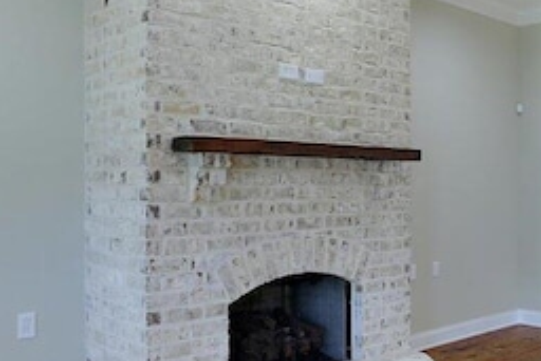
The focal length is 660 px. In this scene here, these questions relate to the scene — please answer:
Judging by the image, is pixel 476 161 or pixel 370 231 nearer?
pixel 370 231

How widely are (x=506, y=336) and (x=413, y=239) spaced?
137cm

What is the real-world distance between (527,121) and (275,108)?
3.46m

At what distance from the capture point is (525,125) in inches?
240

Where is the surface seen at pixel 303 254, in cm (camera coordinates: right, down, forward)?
(20, 41, 372)

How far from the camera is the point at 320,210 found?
12.5ft

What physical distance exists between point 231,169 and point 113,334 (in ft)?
3.29

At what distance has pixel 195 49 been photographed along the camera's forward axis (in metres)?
3.41

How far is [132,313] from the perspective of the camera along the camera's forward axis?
335 centimetres

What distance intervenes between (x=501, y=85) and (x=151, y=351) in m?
4.21

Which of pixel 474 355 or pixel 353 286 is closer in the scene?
pixel 353 286

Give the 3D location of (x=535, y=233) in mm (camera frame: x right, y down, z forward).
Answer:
(2561, 513, 6018)

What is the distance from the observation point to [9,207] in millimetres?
3610

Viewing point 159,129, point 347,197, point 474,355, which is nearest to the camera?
point 159,129

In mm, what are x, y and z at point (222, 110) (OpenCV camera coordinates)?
(-214, -350, 3482)

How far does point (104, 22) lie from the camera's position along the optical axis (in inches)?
144

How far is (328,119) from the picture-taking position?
12.6 feet

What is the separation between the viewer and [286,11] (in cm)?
371

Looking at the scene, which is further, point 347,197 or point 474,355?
point 474,355

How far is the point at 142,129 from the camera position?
10.8 ft

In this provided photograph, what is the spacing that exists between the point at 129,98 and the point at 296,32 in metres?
0.97

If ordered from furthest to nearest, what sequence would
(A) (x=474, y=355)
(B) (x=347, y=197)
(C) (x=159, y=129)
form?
(A) (x=474, y=355) → (B) (x=347, y=197) → (C) (x=159, y=129)

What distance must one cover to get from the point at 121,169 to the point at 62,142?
0.49 metres
